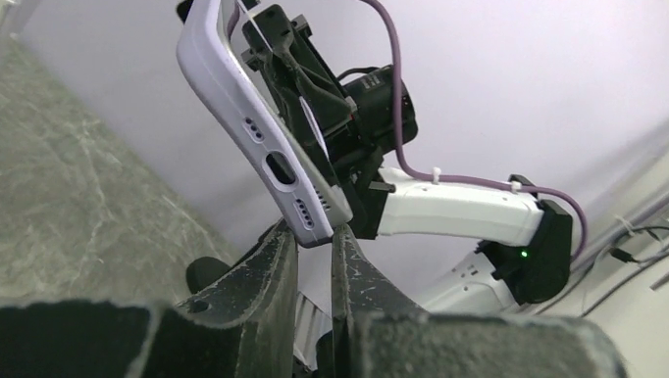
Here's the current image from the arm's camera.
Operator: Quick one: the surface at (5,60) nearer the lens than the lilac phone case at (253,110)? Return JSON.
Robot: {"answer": false}
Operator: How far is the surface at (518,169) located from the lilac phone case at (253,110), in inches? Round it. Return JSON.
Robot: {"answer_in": 31}
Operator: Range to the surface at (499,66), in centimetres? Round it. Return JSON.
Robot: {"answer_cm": 75}
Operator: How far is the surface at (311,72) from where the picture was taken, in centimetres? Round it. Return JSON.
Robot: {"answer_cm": 26}
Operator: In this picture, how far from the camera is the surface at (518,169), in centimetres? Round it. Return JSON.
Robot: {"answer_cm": 81}
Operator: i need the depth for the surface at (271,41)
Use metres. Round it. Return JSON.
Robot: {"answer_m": 0.28}
